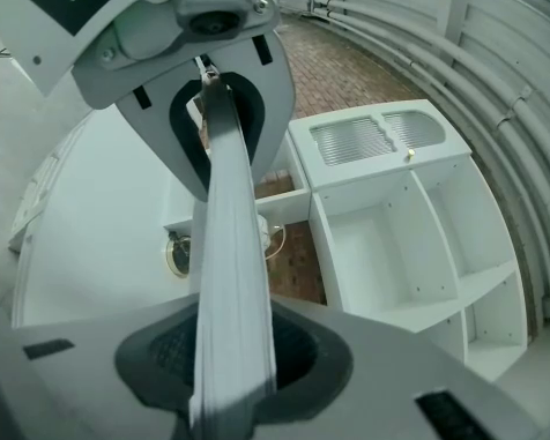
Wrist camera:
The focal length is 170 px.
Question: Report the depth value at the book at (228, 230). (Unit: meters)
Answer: 0.086 meters.

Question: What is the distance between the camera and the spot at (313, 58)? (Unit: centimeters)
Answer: 134.1 centimeters.

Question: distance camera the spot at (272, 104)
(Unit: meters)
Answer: 0.089 meters.

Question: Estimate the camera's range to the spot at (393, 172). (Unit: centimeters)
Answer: 48.1 centimeters.

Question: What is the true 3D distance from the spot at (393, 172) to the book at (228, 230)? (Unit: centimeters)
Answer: 56.4 centimeters.

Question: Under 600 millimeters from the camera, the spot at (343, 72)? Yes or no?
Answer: No.

